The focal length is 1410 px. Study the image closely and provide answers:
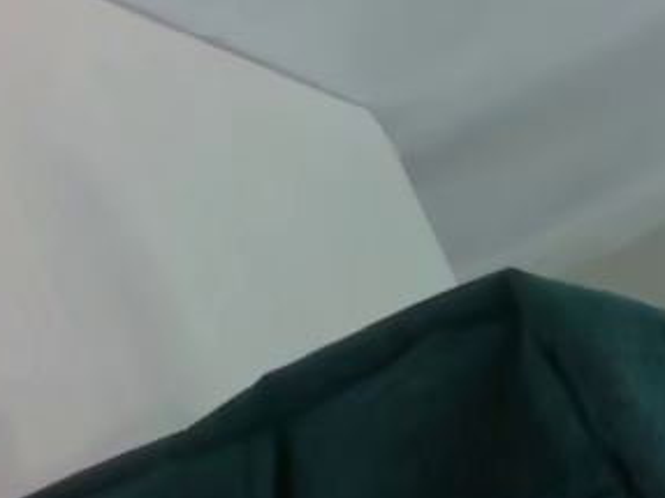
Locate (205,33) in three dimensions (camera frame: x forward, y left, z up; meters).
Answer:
(0.673, 0.059, 0.101)

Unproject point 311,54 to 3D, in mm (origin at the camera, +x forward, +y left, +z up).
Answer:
(746, 11, 102)

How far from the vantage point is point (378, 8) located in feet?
2.370

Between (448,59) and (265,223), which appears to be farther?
(448,59)

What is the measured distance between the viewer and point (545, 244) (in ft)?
4.614

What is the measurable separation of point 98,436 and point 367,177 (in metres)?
0.395

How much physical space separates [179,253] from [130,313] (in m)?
0.061

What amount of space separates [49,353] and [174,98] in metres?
0.207

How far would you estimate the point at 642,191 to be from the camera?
4.435ft

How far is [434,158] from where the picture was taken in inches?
39.53

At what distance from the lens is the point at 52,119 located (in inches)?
20.15

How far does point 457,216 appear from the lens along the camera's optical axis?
1183 mm

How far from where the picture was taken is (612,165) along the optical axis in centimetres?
122.3

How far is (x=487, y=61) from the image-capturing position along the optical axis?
33.87 inches

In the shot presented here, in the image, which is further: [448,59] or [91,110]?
[448,59]

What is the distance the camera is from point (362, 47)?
76.2 centimetres

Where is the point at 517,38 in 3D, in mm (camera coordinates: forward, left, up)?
(842, -111, 126)

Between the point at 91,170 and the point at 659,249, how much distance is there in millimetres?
1089

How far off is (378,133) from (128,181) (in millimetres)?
353

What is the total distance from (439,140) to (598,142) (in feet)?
0.719

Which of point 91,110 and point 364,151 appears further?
point 364,151
